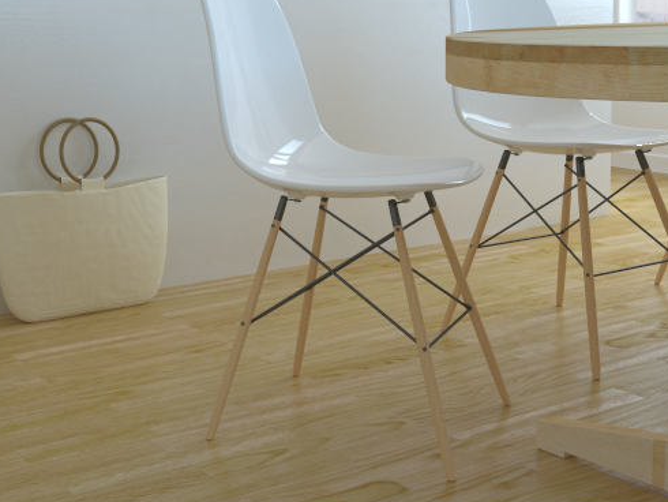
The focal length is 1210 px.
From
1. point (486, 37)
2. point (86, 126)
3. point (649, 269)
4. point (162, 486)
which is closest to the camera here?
point (486, 37)

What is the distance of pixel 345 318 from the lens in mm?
3037

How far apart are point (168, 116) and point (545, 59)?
185 centimetres

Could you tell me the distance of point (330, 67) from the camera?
11.7 feet

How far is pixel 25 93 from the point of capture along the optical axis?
9.68 feet

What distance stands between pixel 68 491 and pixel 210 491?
23cm

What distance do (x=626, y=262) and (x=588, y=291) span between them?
1.12m

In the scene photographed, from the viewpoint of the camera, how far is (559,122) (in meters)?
2.99

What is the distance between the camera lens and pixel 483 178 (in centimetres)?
404

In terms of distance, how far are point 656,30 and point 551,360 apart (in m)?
0.92

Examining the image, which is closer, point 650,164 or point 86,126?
point 86,126

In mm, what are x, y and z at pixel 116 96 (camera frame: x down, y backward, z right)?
(-403, -3118, -569)

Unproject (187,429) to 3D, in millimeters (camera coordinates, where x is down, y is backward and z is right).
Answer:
(325, -2264, -271)

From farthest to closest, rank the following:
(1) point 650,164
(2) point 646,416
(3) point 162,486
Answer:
1. (1) point 650,164
2. (2) point 646,416
3. (3) point 162,486

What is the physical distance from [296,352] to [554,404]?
1.70ft

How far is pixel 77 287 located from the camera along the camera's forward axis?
2.98m

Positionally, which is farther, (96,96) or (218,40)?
(96,96)

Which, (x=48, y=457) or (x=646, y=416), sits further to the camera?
(x=646, y=416)

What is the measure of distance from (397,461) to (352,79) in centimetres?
172

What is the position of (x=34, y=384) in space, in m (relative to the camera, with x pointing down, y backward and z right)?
(0.27, -2.49, -0.62)

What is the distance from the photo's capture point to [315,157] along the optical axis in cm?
238

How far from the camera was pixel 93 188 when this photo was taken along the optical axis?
9.72 feet

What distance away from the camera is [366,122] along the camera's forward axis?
3.68m
